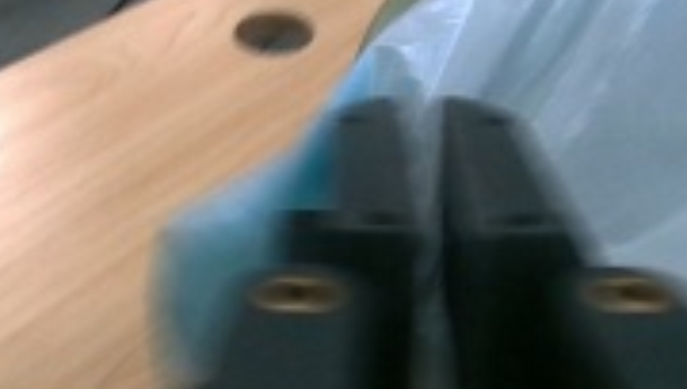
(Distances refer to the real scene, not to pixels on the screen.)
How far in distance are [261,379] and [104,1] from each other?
5.724 feet

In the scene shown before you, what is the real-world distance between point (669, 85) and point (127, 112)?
346mm

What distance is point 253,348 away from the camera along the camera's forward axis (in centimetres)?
6.8

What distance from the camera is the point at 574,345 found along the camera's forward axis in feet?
0.232

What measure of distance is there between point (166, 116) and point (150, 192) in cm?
5.9

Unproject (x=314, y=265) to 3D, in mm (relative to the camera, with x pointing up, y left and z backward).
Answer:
(-8, 3, -90)

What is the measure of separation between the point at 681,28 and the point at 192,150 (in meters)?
0.309

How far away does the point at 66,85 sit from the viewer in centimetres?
46.3

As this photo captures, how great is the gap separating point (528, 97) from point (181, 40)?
0.378 meters

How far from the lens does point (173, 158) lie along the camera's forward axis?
422 mm

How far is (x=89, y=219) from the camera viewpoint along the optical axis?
389 mm

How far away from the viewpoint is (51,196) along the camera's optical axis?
40.0 cm

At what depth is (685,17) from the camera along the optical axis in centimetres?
15.2

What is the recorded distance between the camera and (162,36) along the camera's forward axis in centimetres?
50.2

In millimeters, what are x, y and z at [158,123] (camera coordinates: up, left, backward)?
(37, 98, -442)

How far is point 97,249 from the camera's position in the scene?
0.375 m

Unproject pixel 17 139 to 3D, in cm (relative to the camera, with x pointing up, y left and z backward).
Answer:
(2.8, 16.7, -43.0)
